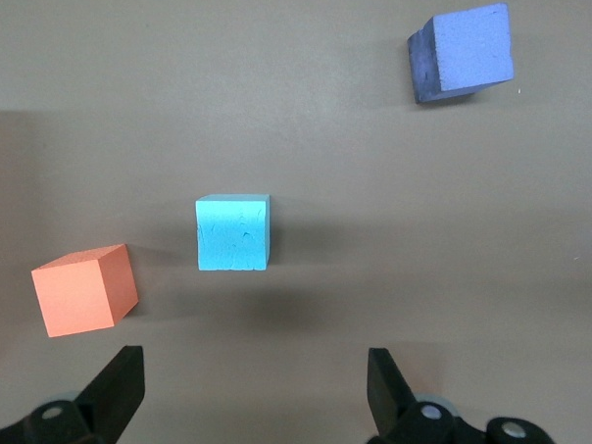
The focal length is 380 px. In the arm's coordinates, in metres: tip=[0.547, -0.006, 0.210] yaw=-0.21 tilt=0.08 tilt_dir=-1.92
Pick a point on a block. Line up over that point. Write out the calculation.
Block: pixel (460, 54)
Spot straight below the gripper: (272, 247)
Offset right in the image ≈ 0.151 m
Offset up in the image ≈ 0.160 m
Image right, in the arm's axes = (cos(yaw), sin(yaw)) = (cos(-0.21), sin(-0.21)) = (0.978, -0.208)
Image up, in the arm's axes = (-sin(yaw), cos(yaw)) = (0.208, 0.978)
Move = offset right × image right + offset up × image up = 0.151 × (0.978, -0.208) + 0.160 × (0.208, 0.978) = (0.181, 0.125) m
New position = tip + move = (0.547, -0.006) + (0.181, 0.125) = (0.728, 0.119) m
Distance to move = √(0.181² + 0.125²) = 0.220 m
Lined up already (within 0.02 m)? 0.220 ≥ 0.02, so no
